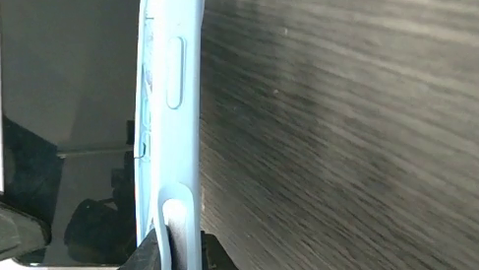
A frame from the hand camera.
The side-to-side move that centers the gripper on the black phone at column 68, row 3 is 57 mm left.
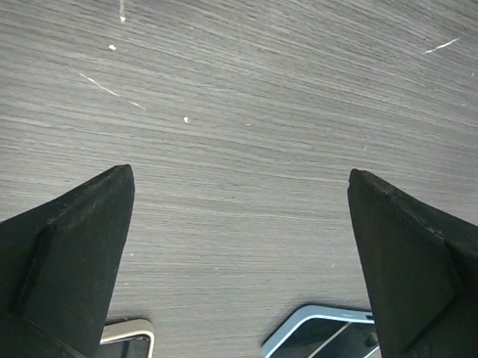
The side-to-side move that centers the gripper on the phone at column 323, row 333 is 78 mm right.
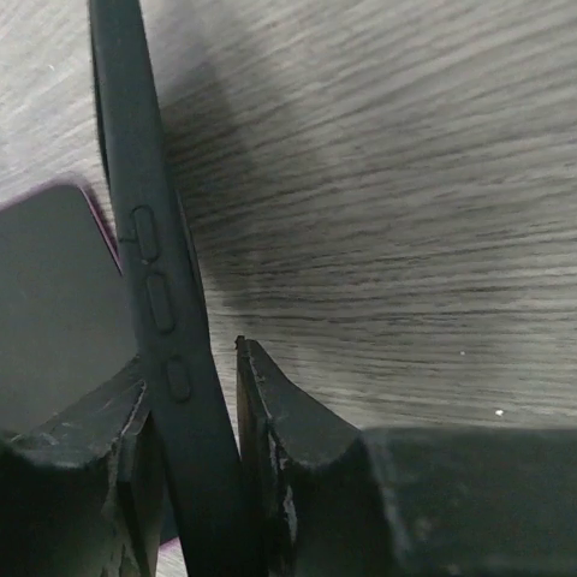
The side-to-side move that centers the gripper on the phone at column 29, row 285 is 90 mm left.
